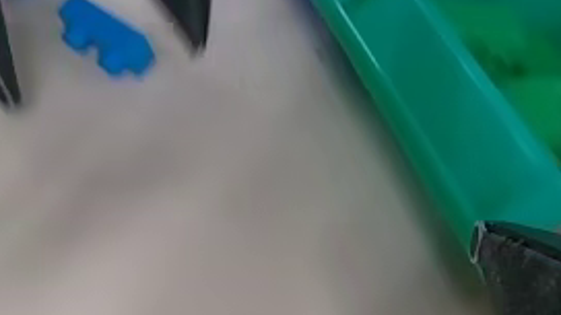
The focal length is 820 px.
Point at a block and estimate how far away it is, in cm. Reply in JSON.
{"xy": [124, 52], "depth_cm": 25.6}
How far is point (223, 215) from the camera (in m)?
0.227
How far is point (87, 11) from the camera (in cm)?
26.4
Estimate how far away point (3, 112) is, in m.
0.243
